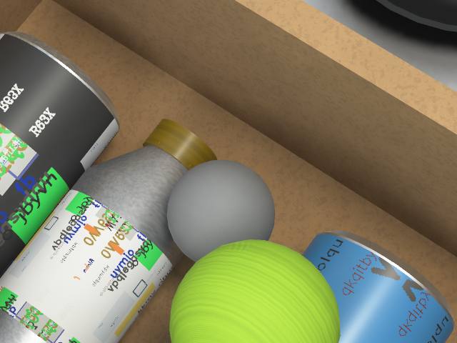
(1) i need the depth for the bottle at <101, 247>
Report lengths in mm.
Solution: 471 mm, roughly.
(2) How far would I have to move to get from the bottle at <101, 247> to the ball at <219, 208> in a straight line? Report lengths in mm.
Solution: Around 53 mm.
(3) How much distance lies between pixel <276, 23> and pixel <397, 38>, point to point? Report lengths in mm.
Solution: Around 142 mm, point to point.
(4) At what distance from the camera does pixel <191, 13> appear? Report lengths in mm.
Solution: Around 473 mm.
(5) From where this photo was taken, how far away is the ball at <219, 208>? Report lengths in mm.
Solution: I'd say 453 mm.
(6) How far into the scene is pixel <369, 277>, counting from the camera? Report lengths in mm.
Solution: Estimated at 447 mm.
